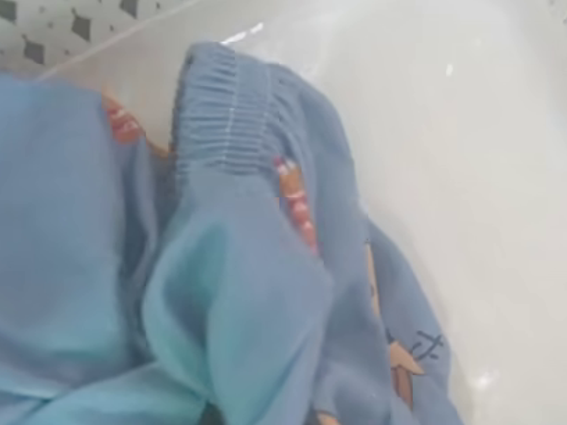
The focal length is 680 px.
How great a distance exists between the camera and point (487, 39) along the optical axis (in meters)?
0.188

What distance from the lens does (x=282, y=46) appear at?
0.182 meters

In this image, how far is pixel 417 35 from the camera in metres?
0.186

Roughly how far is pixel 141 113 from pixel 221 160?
0.062 metres

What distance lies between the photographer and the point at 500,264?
18.8cm

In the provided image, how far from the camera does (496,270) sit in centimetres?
18.8

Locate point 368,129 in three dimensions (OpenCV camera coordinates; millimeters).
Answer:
(22, -21, 186)

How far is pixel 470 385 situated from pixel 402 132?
72 mm

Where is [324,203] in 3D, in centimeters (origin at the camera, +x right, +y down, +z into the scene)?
(0.8, -0.1, 13.3)

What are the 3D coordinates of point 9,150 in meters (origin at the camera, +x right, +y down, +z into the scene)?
(-0.052, -0.011, 0.130)

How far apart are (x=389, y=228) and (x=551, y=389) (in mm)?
65

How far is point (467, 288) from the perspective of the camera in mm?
186

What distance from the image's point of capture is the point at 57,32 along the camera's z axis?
153 mm

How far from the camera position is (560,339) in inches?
7.37

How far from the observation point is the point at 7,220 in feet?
0.398
